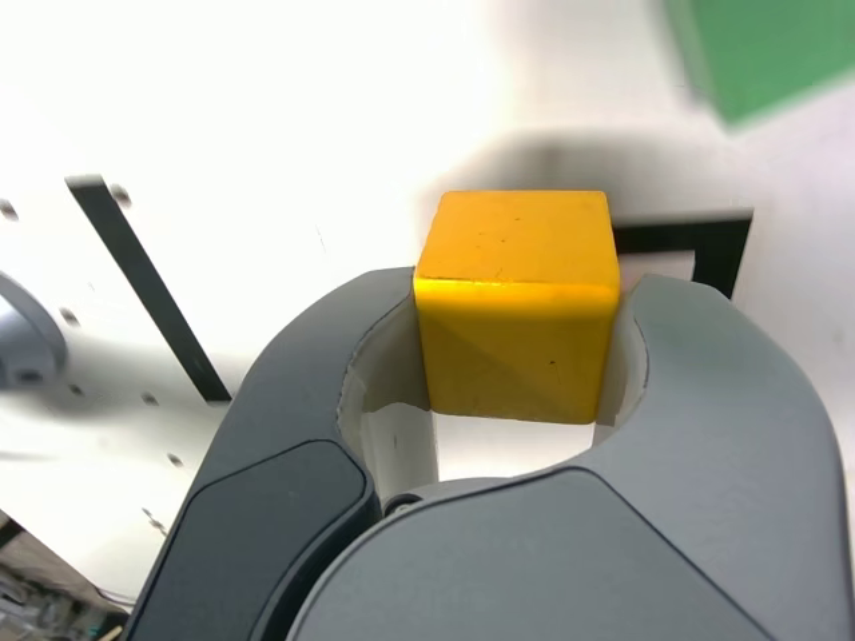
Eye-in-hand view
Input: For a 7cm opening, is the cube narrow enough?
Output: yep
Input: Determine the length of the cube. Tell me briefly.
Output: Roughly 5.6cm at its longest.
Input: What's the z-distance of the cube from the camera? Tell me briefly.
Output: Approximately 10.4cm.
